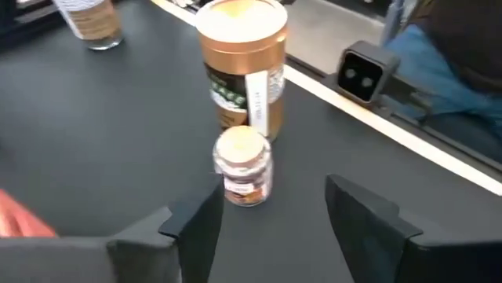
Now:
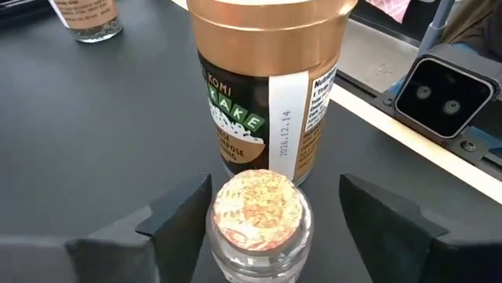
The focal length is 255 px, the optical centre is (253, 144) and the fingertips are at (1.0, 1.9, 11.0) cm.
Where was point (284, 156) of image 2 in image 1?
[259, 119]
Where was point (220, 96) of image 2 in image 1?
[219, 86]
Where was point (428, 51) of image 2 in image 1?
[350, 46]
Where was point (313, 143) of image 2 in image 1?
[277, 110]
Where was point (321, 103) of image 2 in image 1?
[276, 86]
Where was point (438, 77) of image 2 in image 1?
[357, 63]
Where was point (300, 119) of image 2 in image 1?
[265, 96]
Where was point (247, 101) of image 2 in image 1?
[234, 88]
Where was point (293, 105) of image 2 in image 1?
[260, 89]
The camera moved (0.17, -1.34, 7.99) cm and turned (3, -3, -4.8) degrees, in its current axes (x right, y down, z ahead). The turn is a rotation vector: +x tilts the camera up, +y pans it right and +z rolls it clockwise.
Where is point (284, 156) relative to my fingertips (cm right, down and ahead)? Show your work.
Same point in image 1: (259, 119)
Lens distortion: small
Corrected for the turn = (259, 119) rotated by (-3, 3, 4.8) degrees = (274, 134)
Parallax in y = 134 − 156 = -22 px
Pixels from centre = 134 − 144 = -10 px
Depth = (focal length × move down − pixels from centre × move ahead) / parallax = (255 × (-1.34) − (-10) × 7.99) / (-22) = (-341.7 − (-79.9)) / (-22) = -261.8 / (-22) = 11.9 cm
Right of the camera = (x − centre x) × depth / focal length = (284 − 253) × 11.9 / 255 = 1.4 cm
Down from the camera = (y − centre y) × depth / focal length = (156 − 144) × 11.9 / 255 = 0.6 cm
From the fingertips = (right, down, depth) − fingertips = (1.4, 0.6, 11.9) − (1.0, 1.9, 11.0) = (0.4, -1.3, 0.9) cm
Between the fingers? maybe
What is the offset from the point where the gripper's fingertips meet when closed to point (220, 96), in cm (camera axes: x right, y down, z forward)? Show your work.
Same point in image 1: (219, 86)
Lens distortion: small
Corrected for the turn = (219, 86) rotated by (-3, 3, 4.8) degrees = (237, 98)
Parallax in x = 237 − 220 = 17 px
Pixels from centre = 237 − 253 = -16 px
Depth = (focal length × move right − pixels from centre × move ahead) / parallax = (255 × 0.17 − (-16) × 7.99) / 17 = (43.35 − (-127.84)) / 17 = 171.19 / 17 = 10.1 cm
Right of the camera = (x − centre x) × depth / focal length = (220 − 253) × 10.1 / 255 = -1.3 cm
Down from the camera = (y − centre y) × depth / focal length = (96 − 144) × 10.1 / 255 = -1.9 cm
From the fingertips = (right, down, depth) − fingertips = (-1.3, -1.9, 10.1) − (1.0, 1.9, 11.0) = (-2.3, -3.8, -0.9) cm
Between the fingers? no
